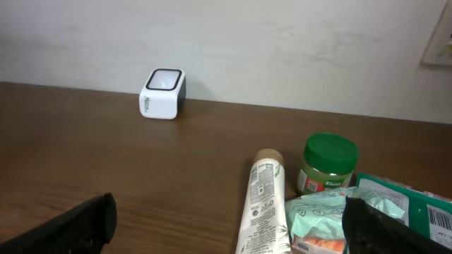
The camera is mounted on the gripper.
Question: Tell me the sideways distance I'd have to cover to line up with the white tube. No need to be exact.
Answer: Right 0.05 m

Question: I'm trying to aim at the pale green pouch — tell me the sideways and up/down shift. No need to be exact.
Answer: Right 0.10 m, down 0.11 m

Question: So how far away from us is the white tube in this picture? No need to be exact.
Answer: ~0.27 m

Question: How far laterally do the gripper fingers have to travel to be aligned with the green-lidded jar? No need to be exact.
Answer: Right 0.13 m

